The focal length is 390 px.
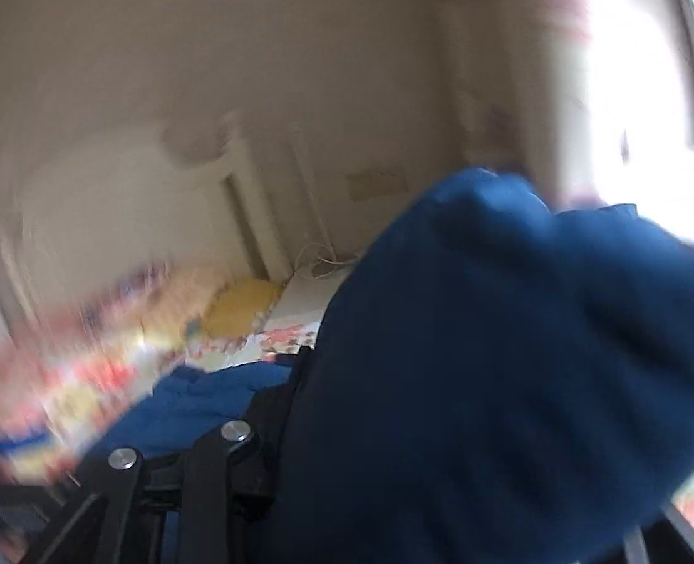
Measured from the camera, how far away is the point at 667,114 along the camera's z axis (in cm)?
51.2

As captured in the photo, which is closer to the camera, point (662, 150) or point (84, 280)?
point (662, 150)

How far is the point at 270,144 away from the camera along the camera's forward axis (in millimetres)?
1098

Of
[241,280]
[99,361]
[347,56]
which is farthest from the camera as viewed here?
[241,280]

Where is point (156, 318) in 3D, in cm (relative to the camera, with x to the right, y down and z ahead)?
(-51.3, 10.3, 95.4)

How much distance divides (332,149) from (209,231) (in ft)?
1.58

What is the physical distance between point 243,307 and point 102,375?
53.5 cm

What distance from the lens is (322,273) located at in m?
1.08

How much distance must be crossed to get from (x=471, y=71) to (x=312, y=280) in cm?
66.9

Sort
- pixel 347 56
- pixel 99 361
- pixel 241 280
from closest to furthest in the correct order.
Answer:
pixel 99 361 → pixel 347 56 → pixel 241 280

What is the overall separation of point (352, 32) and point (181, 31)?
0.56 metres

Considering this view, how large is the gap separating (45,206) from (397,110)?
1439 mm

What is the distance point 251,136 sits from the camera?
42.98 inches

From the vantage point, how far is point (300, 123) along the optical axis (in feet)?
3.50

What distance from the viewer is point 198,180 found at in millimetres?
1142

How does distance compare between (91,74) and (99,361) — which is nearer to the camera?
(99,361)

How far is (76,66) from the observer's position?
1.03 metres

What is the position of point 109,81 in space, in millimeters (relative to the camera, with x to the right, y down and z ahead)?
(-858, -696, 1049)

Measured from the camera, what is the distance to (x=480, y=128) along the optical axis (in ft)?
2.47

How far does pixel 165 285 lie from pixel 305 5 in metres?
0.93

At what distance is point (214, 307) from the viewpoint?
3.507 ft

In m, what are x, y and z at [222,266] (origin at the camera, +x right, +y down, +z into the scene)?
(-0.415, -0.050, 1.246)
